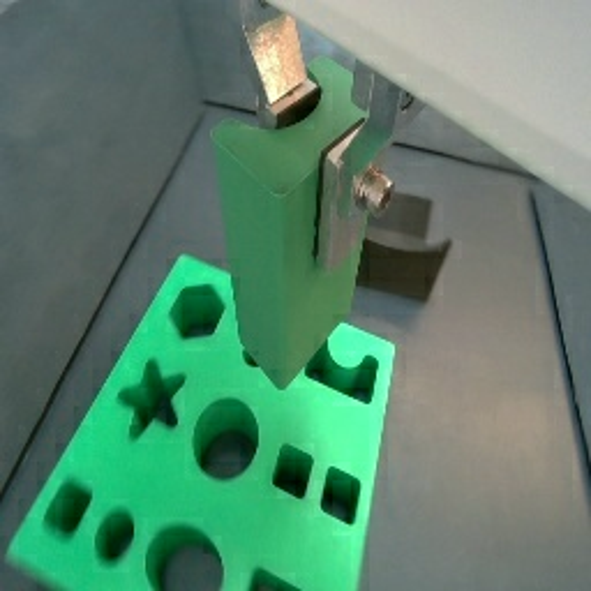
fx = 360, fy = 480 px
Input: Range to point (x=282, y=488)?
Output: 314 millimeters
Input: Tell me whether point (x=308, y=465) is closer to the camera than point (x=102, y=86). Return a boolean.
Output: true
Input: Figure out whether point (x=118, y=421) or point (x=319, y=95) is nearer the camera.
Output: point (x=319, y=95)
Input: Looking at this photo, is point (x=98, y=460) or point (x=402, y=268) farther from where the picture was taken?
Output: point (x=402, y=268)
